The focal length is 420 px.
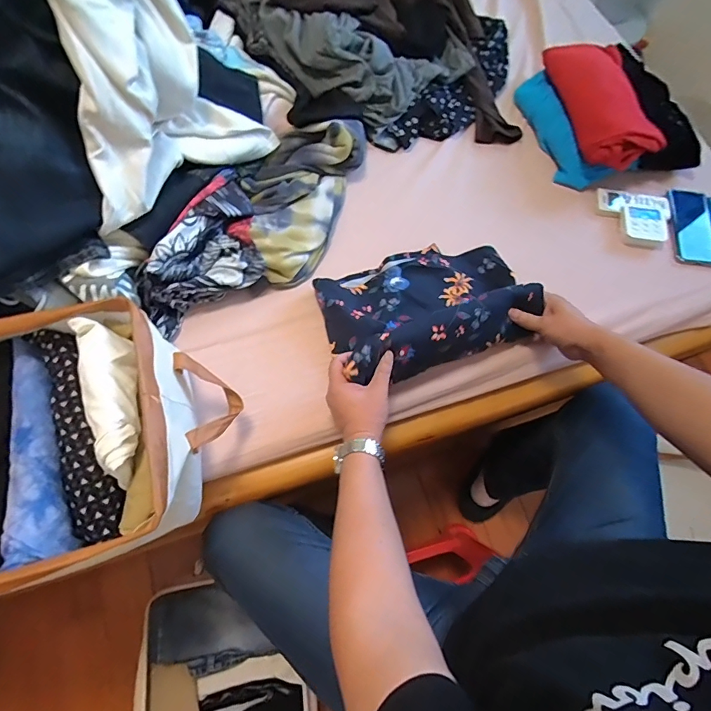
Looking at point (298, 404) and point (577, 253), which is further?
point (577, 253)

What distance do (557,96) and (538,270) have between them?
0.343 metres

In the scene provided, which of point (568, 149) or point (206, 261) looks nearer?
point (206, 261)

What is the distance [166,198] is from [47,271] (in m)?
0.191

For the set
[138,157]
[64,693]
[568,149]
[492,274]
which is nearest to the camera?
[138,157]

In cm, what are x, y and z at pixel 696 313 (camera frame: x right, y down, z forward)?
(59.1, -7.2, 72.6)

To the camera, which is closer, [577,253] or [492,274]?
[492,274]

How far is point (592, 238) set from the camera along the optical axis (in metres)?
0.799

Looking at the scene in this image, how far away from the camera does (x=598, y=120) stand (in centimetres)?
79.5

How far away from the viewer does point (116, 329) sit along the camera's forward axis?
1.797 ft

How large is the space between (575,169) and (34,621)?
146.8cm

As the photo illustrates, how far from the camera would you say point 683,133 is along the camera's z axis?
78.9cm

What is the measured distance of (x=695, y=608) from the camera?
270 millimetres

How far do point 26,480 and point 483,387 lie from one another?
0.628m

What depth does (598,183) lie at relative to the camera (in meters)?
0.800

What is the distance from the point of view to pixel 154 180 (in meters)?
0.603

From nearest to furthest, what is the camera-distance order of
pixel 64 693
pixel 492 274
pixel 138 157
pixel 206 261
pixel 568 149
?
pixel 138 157 → pixel 206 261 → pixel 492 274 → pixel 568 149 → pixel 64 693

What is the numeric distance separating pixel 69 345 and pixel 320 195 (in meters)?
0.456

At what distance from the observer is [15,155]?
48.2cm

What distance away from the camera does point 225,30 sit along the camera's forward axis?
81.0 centimetres

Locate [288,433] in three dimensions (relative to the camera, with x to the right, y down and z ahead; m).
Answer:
(-0.103, 0.119, 0.642)

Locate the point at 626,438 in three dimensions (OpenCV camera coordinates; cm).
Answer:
(40.9, 12.6, 63.3)

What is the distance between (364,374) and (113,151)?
44.2cm
